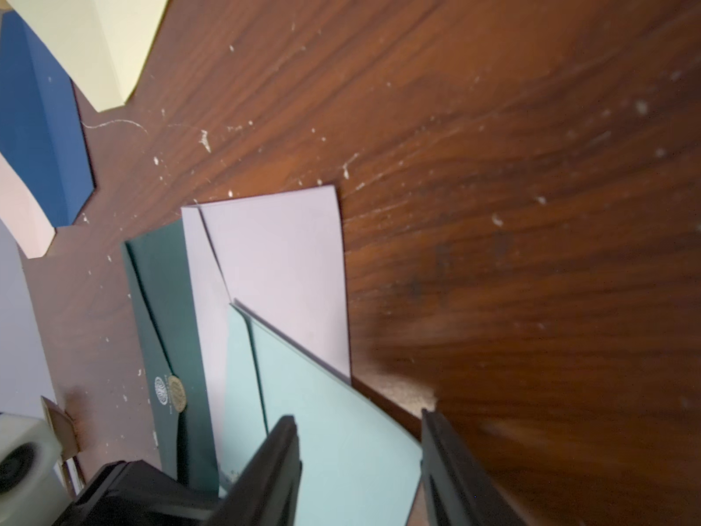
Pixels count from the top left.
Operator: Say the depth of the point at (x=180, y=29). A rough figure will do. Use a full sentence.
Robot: Along the camera's viewing axis, the point at (x=180, y=29) is 15 cm out.
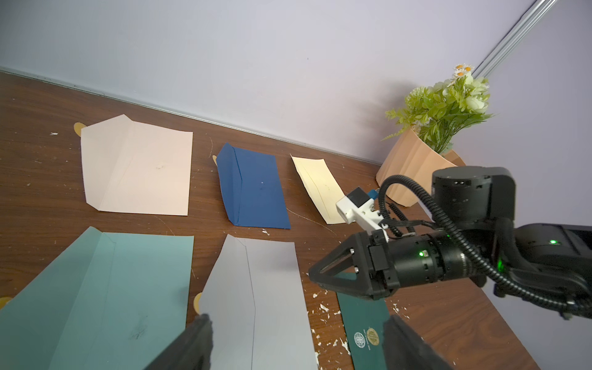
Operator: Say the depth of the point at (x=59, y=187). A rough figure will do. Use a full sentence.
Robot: Along the camera's viewing axis, the point at (x=59, y=187) is 29 cm out.
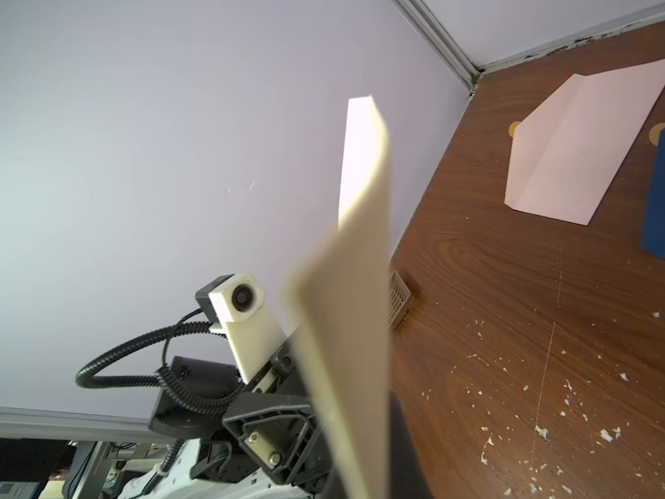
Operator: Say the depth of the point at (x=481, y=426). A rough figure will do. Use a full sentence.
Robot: Along the camera's viewing axis, the point at (x=481, y=426) is 36 cm out.
